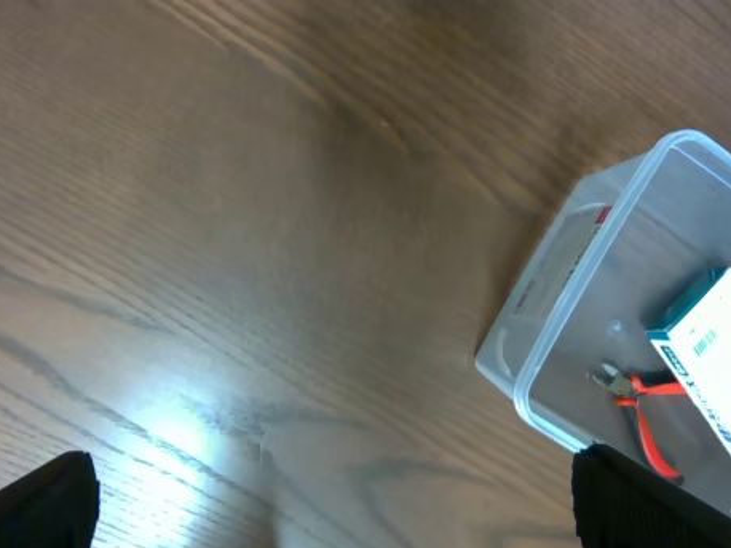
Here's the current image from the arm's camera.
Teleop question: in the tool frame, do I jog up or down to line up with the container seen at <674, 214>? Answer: down
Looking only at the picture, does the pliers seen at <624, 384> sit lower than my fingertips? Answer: no
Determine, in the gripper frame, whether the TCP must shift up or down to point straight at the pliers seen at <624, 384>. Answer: down
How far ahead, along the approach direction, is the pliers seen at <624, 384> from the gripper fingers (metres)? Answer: 0.245
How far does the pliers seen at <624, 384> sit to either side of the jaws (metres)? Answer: 0.204 to the right
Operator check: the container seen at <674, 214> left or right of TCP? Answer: right
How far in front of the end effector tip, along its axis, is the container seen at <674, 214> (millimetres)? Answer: 296
